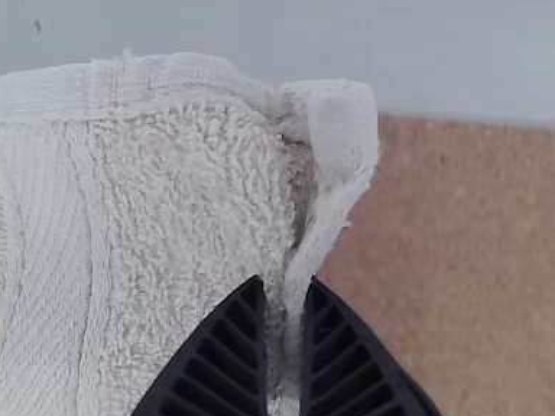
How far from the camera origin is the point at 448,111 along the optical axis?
0.24 meters

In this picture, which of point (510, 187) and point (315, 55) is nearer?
point (510, 187)

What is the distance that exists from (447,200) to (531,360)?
0.178ft

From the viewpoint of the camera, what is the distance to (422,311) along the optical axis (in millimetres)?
222

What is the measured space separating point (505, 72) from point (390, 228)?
67 mm

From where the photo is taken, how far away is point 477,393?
0.21 m

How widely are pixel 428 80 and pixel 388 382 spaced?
0.506 feet

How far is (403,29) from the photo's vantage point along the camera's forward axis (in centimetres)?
25.6

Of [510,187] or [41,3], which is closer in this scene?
[510,187]

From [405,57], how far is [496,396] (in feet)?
0.37

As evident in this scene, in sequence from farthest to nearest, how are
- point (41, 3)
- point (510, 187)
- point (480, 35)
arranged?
point (41, 3), point (480, 35), point (510, 187)

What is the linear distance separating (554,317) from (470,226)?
1.47 inches

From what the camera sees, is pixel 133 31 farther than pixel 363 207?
Yes

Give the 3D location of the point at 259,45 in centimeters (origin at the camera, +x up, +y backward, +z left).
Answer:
(5.3, -25.9, 0.6)

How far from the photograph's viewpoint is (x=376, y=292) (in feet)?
0.74

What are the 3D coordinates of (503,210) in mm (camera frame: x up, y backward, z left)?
(-1, -230, -67)

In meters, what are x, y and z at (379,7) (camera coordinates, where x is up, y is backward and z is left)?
(0.067, -0.260, -0.034)

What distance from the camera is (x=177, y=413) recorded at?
0.362 feet

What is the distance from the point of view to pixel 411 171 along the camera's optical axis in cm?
23.6

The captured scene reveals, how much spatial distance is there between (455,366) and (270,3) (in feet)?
0.44

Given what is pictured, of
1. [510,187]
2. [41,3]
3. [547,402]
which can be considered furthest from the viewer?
[41,3]

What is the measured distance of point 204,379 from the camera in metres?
0.12

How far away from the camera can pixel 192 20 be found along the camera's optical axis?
0.27 m
